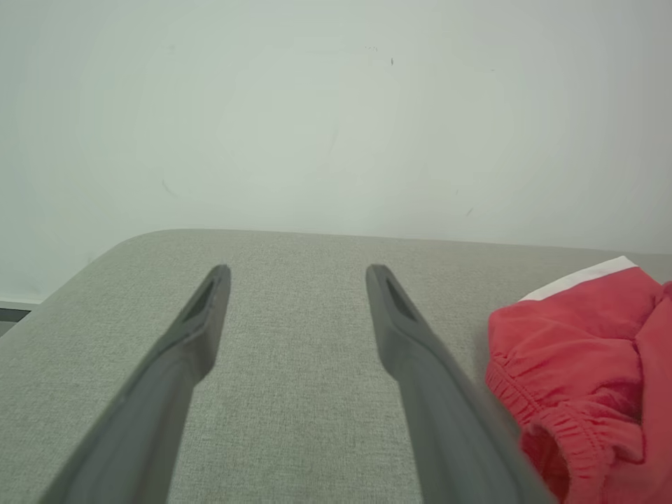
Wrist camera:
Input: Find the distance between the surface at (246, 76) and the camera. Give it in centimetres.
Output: Around 57.0 cm
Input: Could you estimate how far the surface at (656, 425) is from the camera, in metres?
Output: Around 0.181 m
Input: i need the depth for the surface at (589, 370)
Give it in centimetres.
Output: Around 22.4 cm
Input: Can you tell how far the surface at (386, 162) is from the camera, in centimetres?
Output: Around 64.0 cm
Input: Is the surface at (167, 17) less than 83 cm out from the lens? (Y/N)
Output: Y
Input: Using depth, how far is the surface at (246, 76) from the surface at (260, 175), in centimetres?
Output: Around 16.6 cm
